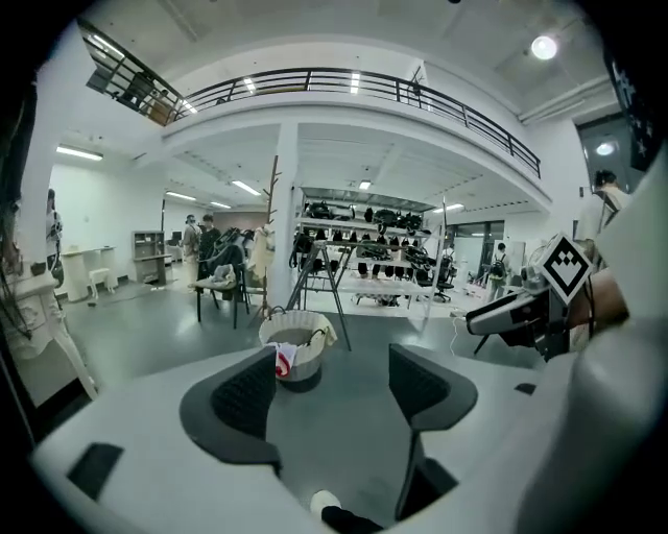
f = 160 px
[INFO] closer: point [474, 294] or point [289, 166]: point [289, 166]
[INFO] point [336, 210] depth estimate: 1.92m
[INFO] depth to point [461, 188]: 2.84m
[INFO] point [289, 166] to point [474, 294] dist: 5.63m
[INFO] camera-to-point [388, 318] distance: 1.95m
